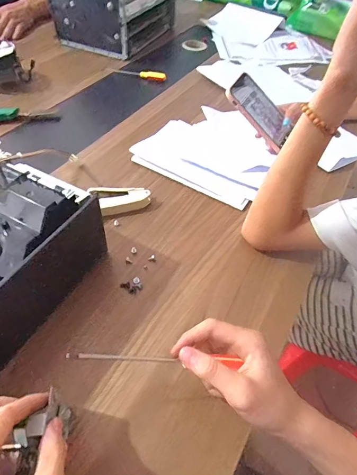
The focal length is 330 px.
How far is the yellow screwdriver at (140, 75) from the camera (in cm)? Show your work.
Edge pixels: (109, 69), (166, 78)
Actual span parallel to the image plane ≈ 13.8 cm
Apparent span = √((166 - 109)² + (78 - 69)²) = 58 px
Distance from the camera = focal length × actual span / apparent span = 330 × 13.8 / 58 = 78.5 cm
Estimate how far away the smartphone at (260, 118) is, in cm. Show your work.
Edge pixels: (235, 80), (285, 140)
Actual span parallel to the image plane ≈ 14.1 cm
Apparent span = √((285 - 235)² + (140 - 80)²) = 78 px
Distance from the camera = focal length × actual span / apparent span = 330 × 14.1 / 78 = 59.7 cm
